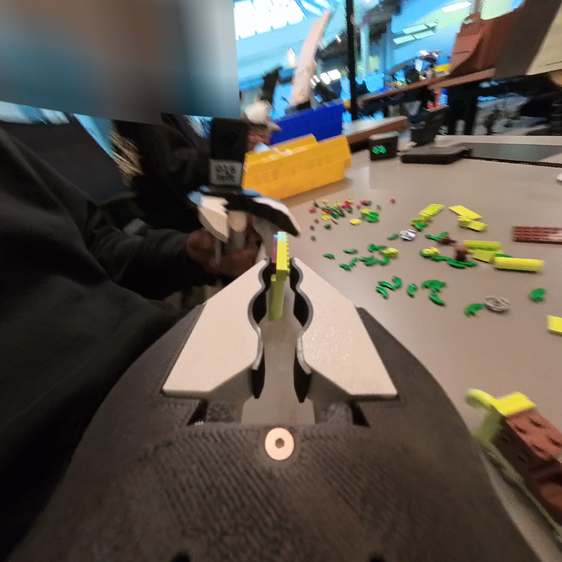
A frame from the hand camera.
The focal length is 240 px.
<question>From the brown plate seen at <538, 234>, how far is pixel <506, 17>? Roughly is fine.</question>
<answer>Around 239 centimeters.</answer>
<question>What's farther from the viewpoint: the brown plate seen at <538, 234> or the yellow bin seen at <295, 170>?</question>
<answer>The yellow bin.</answer>
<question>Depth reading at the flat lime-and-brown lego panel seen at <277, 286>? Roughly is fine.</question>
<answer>Around 15 centimeters.</answer>
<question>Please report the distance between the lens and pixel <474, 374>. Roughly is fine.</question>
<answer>Around 17 centimeters.</answer>
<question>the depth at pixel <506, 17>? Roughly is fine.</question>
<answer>Around 153 centimeters.</answer>
